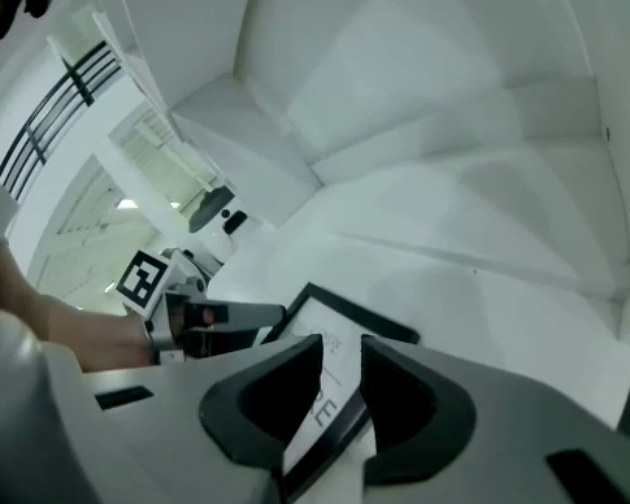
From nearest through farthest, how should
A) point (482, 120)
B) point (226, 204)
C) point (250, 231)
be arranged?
point (482, 120) < point (250, 231) < point (226, 204)

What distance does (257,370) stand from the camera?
0.232 ft

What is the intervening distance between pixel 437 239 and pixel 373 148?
30.4cm

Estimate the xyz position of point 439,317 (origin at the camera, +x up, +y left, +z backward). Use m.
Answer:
(-0.052, -0.094, -0.130)

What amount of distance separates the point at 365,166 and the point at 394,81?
216mm

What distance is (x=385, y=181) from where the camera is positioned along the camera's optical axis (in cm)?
33.4

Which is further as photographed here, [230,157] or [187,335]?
[230,157]

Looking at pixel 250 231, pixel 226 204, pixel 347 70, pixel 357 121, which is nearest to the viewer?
pixel 347 70

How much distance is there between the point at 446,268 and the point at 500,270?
0.157ft

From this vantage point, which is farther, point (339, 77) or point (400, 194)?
point (339, 77)

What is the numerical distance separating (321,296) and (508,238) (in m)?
0.207

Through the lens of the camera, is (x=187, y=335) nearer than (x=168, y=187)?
Yes

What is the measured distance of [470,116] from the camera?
0.183m

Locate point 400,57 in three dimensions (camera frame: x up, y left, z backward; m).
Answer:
(0.295, -0.122, -0.201)

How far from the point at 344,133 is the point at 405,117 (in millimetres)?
185

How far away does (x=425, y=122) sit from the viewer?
24.7 cm

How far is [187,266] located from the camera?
1.187 m

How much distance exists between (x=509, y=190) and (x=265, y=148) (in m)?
0.631

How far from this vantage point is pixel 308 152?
62.8 centimetres

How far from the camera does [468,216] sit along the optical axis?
153mm

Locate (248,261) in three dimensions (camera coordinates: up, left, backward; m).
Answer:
(-0.031, 0.202, -0.594)

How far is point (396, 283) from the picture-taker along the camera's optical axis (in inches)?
7.19

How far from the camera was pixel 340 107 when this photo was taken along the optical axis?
0.375 m
